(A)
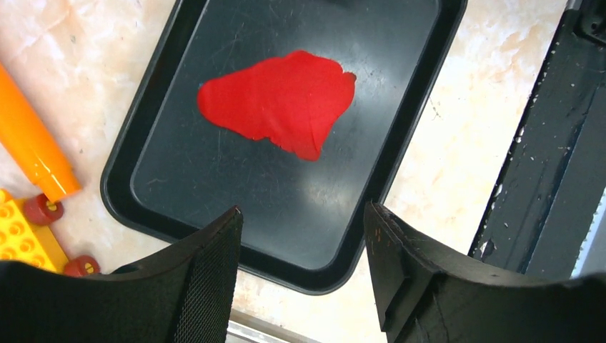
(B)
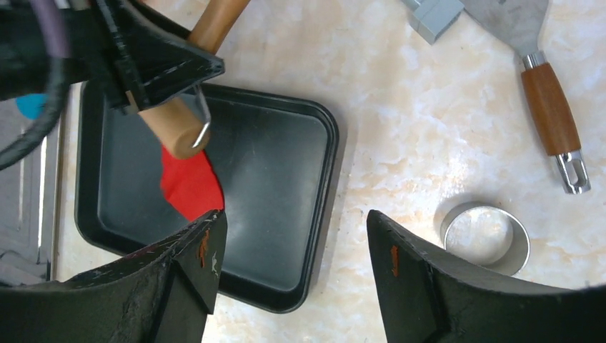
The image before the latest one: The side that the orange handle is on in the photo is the left.
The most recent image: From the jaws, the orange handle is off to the right as seen in the photo.
